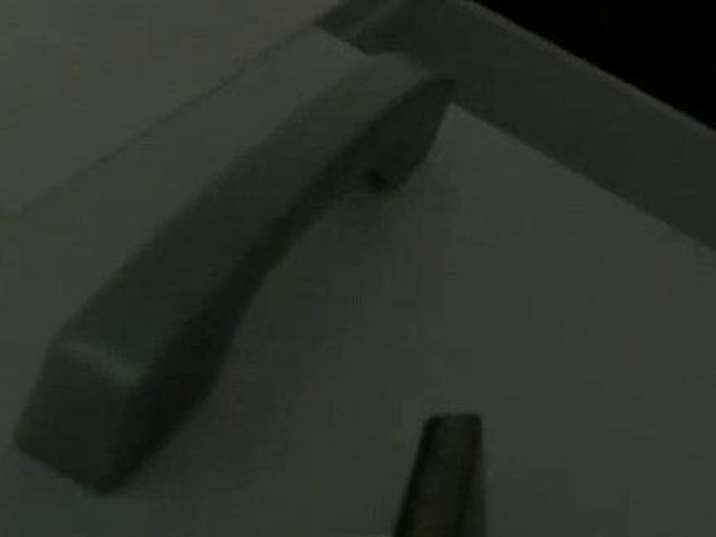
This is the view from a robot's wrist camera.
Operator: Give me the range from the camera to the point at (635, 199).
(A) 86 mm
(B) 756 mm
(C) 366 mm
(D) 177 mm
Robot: (C) 366 mm
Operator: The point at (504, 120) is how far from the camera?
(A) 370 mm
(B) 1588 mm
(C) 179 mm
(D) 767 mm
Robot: (A) 370 mm
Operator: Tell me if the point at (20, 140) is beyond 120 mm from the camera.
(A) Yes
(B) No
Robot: (A) Yes
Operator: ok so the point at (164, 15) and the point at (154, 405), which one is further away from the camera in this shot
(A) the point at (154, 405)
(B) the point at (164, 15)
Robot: (B) the point at (164, 15)
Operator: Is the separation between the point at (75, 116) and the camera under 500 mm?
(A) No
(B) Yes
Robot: (B) Yes
